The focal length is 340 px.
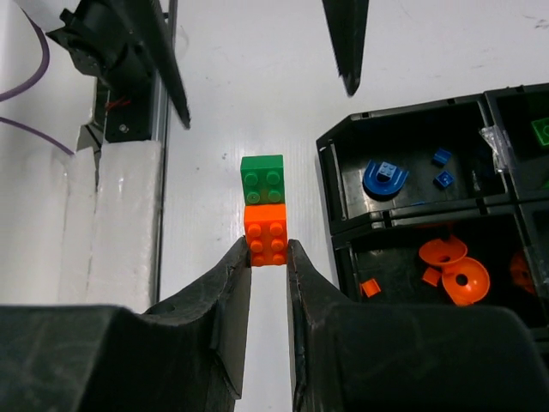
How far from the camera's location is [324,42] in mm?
490

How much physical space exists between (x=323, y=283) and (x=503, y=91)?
0.357 meters

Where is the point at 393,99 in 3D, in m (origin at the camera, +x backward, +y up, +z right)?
(-0.448, 0.139, 0.150)

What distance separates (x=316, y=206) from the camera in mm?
424

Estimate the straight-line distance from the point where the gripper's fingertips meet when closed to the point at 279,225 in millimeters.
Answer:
26

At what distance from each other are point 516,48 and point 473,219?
283mm

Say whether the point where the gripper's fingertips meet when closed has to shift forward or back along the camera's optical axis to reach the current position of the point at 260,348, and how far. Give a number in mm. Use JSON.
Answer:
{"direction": "back", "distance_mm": 102}

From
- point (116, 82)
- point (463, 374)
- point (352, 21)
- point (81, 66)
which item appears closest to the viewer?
point (463, 374)

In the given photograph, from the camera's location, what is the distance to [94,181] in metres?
0.483

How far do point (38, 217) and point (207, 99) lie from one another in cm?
30.6

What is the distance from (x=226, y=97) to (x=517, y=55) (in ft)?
1.297

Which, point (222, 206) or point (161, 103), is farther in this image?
point (161, 103)

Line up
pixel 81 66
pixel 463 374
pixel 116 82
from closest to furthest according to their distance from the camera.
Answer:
pixel 463 374 → pixel 81 66 → pixel 116 82

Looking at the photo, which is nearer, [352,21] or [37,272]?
[352,21]

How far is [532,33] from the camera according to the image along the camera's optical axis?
444 millimetres

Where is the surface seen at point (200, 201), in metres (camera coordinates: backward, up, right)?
(-0.450, 0.004, -0.108)

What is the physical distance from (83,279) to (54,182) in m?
0.166

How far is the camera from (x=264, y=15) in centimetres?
52.0

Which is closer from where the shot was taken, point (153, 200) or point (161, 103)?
point (153, 200)

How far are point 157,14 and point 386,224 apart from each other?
0.872ft

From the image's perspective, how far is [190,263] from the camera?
0.429 m

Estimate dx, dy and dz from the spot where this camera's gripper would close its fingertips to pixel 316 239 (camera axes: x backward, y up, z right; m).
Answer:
(-0.264, -0.025, 0.048)

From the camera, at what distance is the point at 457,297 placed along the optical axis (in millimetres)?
353

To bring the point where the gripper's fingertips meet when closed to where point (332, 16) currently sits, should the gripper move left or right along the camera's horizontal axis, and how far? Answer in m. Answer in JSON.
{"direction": "right", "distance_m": 0.030}

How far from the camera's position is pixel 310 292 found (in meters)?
0.087

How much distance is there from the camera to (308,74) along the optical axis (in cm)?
47.9

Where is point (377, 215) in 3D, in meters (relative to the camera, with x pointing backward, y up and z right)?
(-0.332, -0.011, 0.095)
